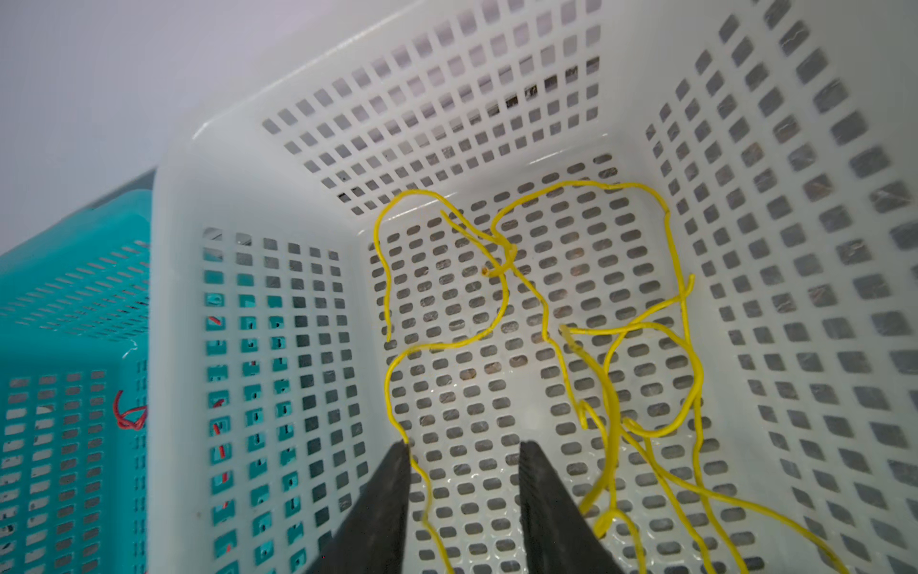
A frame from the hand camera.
(1) If the hand keeps moving straight where it points, how far until the fingertips are level with the white basket at pixel (737,104)?
Solution: Close to 2.4 in.
(2) Across and up/down, how far is the teal basket at pixel (100,533) from where the TCP is pointing?
Solution: 11.8 in left and 8.3 in down should do it.
(3) how far left-right is the white basket at pixel (737,104) relative to the hand
Solution: About 3.8 in right.
